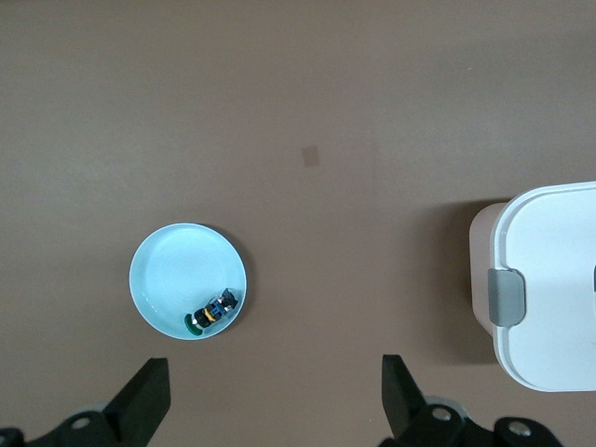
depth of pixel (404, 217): 54.8 cm
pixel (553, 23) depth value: 51.1 cm
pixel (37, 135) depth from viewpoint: 56.8 cm
